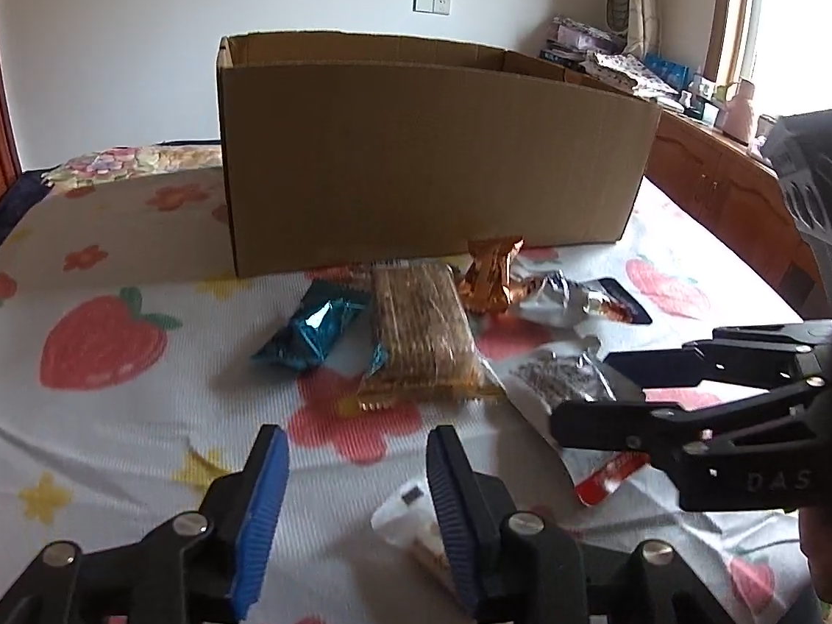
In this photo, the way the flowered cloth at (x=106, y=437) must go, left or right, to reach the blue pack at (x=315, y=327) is right.
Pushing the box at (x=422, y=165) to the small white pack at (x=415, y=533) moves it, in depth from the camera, closer
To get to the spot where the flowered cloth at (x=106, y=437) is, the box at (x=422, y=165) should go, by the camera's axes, 5.6 in left, 5.4 in down and 2.9 in back.
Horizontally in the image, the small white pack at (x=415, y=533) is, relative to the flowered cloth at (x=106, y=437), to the right.
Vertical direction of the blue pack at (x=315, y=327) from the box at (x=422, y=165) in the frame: down
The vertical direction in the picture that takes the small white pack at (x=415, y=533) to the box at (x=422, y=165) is up.
